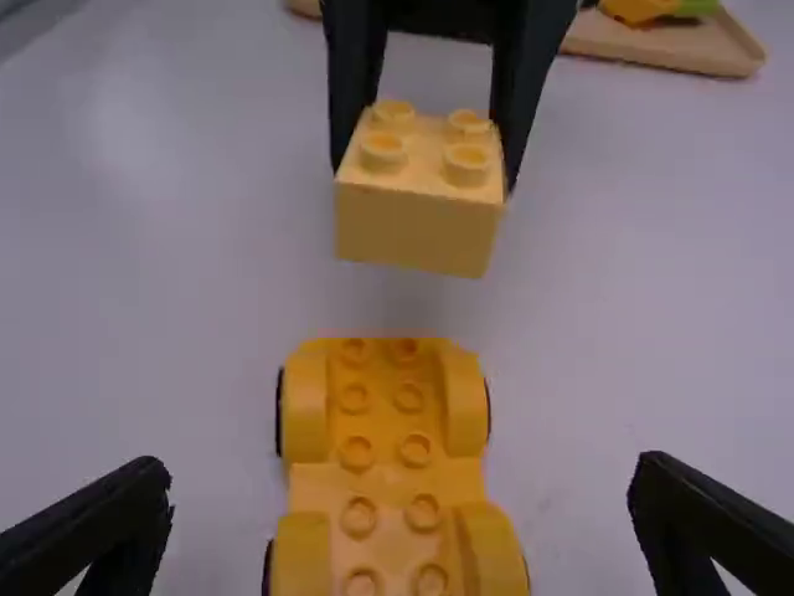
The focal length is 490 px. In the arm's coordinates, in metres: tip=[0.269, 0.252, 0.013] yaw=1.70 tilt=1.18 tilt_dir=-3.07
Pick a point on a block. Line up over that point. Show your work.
Block: pixel (419, 186)
Spot straight below the gripper: (386, 529)
Error right in the image ≈ -0.002 m
Error up in the image ≈ 0.038 m
Image right, in the arm's axes = (cos(yaw), sin(yaw)) = (cos(1.70), sin(1.70)) = (-0.129, 0.992)
Image up, in the arm's axes = (-sin(yaw), cos(yaw)) = (-0.992, -0.129)
Move = error right × image right + error up × image up = -0.002 × (-0.129, 0.992) + 0.038 × (-0.992, -0.129) = (-0.037, -0.007) m
New position = tip + move = (0.269, 0.252) + (-0.037, -0.007) = (0.232, 0.245) m
Distance to move = √((-0.037)² + (-0.007)²) = 0.038 m
Lined up before the move (within 0.02 m)? 0.038 ≥ 0.02, so no
